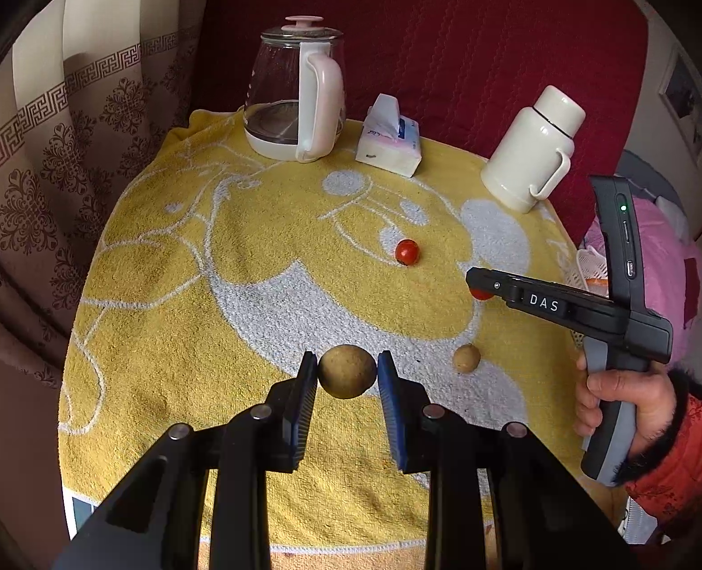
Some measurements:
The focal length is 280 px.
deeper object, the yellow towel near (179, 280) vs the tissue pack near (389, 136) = tissue pack
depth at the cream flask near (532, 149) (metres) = 0.34
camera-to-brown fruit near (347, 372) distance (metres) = 0.11
